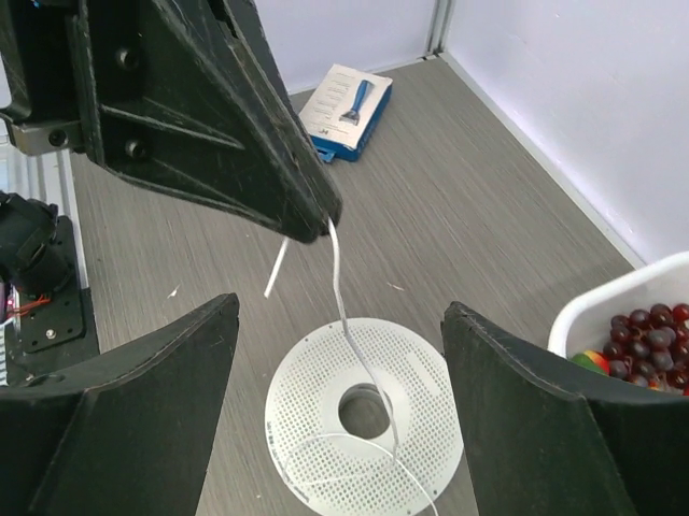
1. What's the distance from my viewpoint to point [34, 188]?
I'd estimate 63.4 cm.
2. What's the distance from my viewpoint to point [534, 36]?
I'd estimate 66.3 cm.
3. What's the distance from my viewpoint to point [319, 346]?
I'd estimate 45.0 cm.
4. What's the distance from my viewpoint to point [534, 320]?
I'd estimate 54.6 cm.
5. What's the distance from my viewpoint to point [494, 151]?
I'd estimate 70.6 cm.
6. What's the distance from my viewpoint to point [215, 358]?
I'd estimate 12.5 cm.
